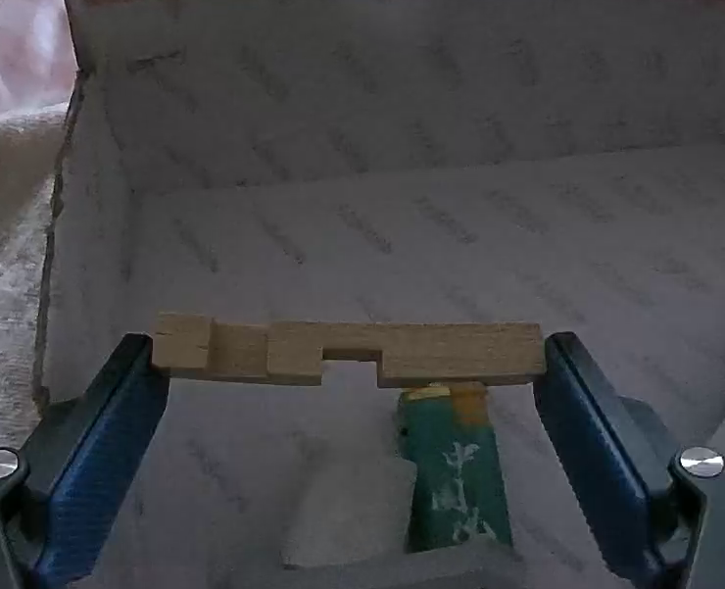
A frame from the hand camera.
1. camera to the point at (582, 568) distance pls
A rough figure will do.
14 cm
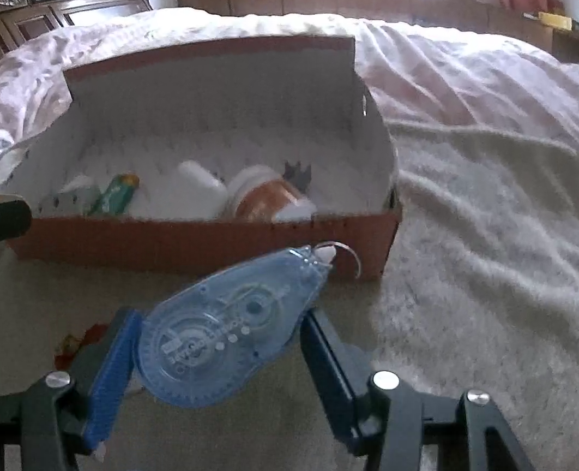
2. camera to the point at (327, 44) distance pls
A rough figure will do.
23 cm
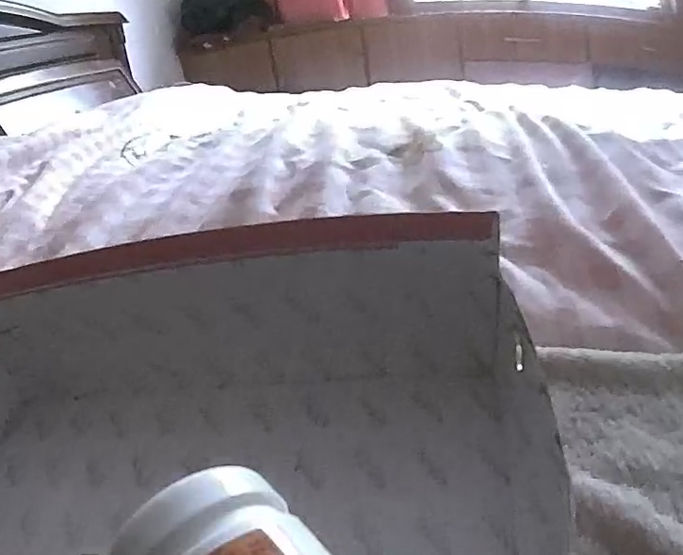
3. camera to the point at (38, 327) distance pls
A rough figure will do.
27 cm
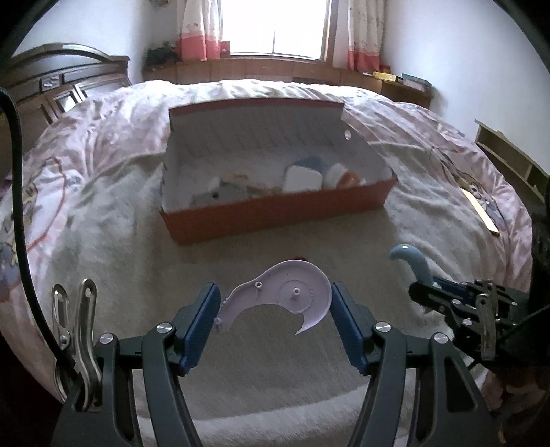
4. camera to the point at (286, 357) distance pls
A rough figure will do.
15 cm
